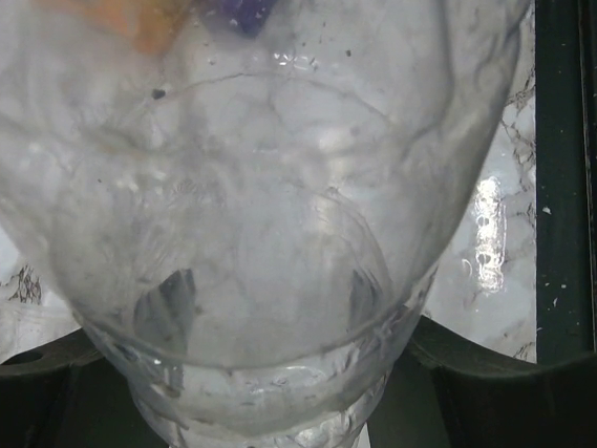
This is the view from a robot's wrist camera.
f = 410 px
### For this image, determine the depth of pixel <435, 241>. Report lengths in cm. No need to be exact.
roughly 28cm

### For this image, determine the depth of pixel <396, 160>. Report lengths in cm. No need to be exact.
roughly 30cm

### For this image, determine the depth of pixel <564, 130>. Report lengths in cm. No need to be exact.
roughly 29cm

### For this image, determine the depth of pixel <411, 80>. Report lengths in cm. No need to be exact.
roughly 32cm

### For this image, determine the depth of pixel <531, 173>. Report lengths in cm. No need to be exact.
roughly 28cm

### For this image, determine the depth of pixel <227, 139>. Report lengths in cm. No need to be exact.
roughly 32cm

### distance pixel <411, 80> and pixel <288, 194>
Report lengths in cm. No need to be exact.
roughly 13cm

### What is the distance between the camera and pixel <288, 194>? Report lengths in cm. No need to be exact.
roughly 30cm

